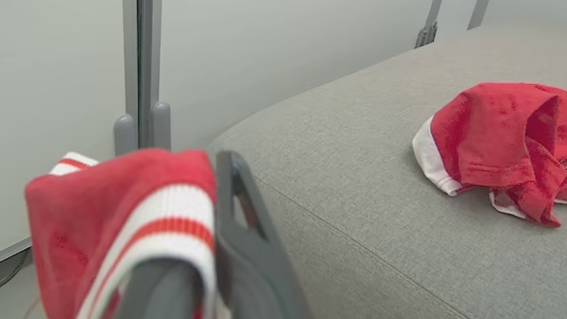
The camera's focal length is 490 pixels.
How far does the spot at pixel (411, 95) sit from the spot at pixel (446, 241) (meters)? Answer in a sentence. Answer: Between the spot at pixel (446, 241) and the spot at pixel (411, 95), the distance is 0.289m.
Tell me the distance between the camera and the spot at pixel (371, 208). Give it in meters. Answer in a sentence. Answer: The camera sees the spot at pixel (371, 208) at a depth of 0.497m.
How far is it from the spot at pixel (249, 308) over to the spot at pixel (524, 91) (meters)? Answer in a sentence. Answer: The spot at pixel (524, 91) lies at a distance from the spot at pixel (249, 308) of about 0.471m.
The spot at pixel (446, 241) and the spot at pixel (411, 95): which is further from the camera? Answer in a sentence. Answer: As for the spot at pixel (446, 241) and the spot at pixel (411, 95), the farther away is the spot at pixel (411, 95).
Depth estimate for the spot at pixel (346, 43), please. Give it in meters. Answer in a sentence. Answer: By my estimate, the spot at pixel (346, 43) is 1.279m from the camera.
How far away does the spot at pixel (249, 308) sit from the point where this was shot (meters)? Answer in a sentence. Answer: Seen from the camera, the spot at pixel (249, 308) lies at a depth of 0.070m.
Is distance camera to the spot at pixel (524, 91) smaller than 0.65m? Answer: yes
